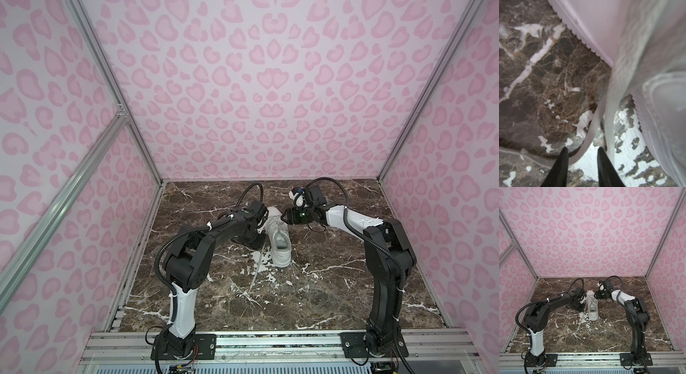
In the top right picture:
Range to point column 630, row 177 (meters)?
Point column 630, row 177 sits about 0.135 m away.
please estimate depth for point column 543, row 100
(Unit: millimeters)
It's roughly 91 mm from the lens.
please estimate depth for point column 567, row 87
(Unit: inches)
Maybe 3.7 in.
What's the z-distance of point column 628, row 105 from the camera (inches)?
4.3 in or so.
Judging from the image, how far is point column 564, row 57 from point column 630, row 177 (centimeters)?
15.1 cm
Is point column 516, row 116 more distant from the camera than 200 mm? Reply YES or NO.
NO
